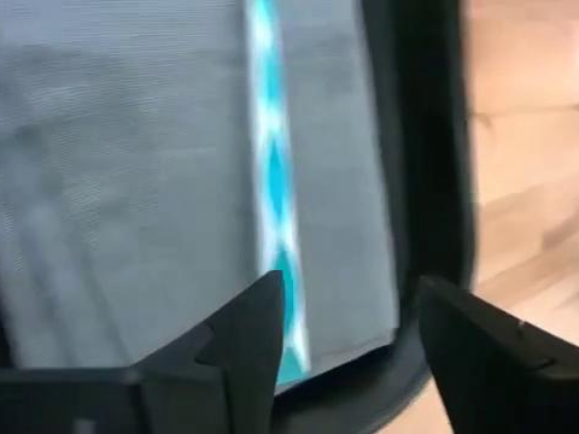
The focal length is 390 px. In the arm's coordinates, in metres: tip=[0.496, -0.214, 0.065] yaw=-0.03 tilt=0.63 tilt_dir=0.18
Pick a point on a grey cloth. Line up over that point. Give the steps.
Grey cloth: at (88, 92)
Spot straight below the gripper: (254, 240)
Offset right in the picture ≈ -0.052 m
Offset up in the picture ≈ 0.055 m
Picture right, in the arm's axes = (cos(yaw), sin(yaw)) = (cos(-0.03), sin(-0.03)) = (1.000, -0.030)
Picture up, in the arm's axes = (-sin(yaw), cos(yaw)) = (0.030, 1.000)
Move = offset right × picture right + offset up × picture up = -0.052 × (1.000, -0.030) + 0.055 × (0.030, 1.000) = (-0.050, 0.057) m
Target = tip + move = (0.496, -0.214) + (-0.050, 0.057) = (0.446, -0.157) m
Length of the move = √((-0.050)² + 0.057²) = 0.076 m
Already lined up (within 0.02 m)? 0.076 ≥ 0.02, so no
